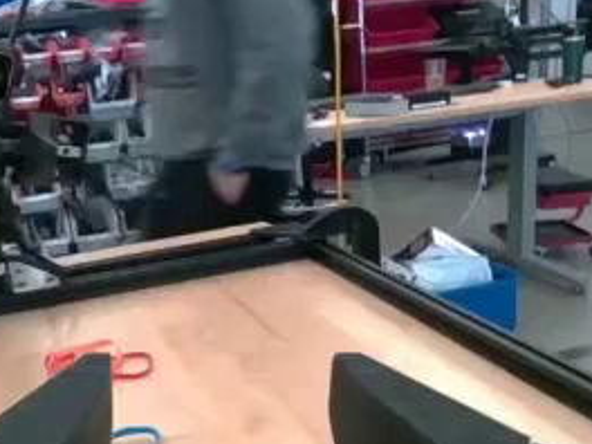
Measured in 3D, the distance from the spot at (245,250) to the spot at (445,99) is 2.1 m.
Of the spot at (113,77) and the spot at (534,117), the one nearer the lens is the spot at (113,77).
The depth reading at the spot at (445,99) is 2.7 m.
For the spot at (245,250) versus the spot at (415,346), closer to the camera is the spot at (415,346).
